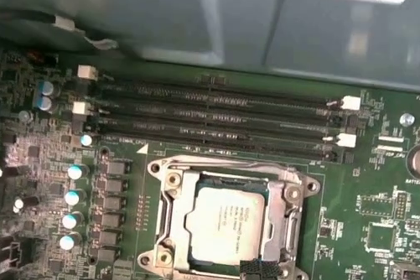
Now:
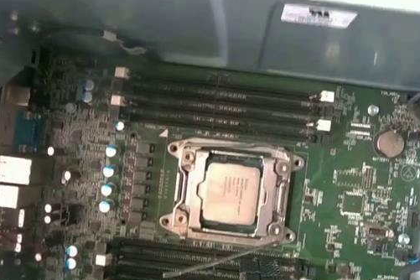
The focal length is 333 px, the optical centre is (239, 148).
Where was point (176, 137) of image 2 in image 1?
[158, 155]
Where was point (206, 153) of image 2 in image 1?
[196, 175]
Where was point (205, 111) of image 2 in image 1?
[195, 122]
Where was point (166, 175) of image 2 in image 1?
[146, 202]
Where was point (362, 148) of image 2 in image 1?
[393, 168]
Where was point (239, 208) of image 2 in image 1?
[238, 244]
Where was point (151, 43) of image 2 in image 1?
[122, 34]
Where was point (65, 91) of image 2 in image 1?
[19, 96]
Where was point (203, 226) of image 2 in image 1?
[192, 268]
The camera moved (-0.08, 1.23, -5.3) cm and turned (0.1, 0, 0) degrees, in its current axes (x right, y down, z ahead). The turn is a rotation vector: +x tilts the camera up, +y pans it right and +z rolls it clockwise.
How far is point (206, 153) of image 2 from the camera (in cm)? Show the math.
Same point in image 1: (196, 175)
Lens distortion: small
With the camera's turn undone = (196, 175) rotated by (-0.1, 0, 0) degrees = (196, 176)
Disparity in y = 176 − 153 = 23 px
Pixels from centre = 176 − 148 = 28 px
Depth = (focal length × move down − pixels from centre × move ahead) ÷ disparity = (333 × 1.23 − 28 × (-5.3)) ÷ 23 = (409.59 − (-148.4)) ÷ 23 = 557.99 ÷ 23 = 24.3 cm
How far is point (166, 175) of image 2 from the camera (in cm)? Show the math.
Same point in image 1: (146, 202)
Lens distortion: small
With the camera's turn undone = (146, 202) rotated by (-0.1, 0, 0) degrees = (146, 203)
Disparity in y = 203 − 175 = 28 px
Pixels from centre = 203 − 148 = 55 px
Depth = (focal length × move down − pixels from centre × move ahead) ÷ disparity = (333 × 1.23 − 55 × (-5.3)) ÷ 28 = (409.59 − (-291.5)) ÷ 28 = 701.09 ÷ 28 = 25.0 cm
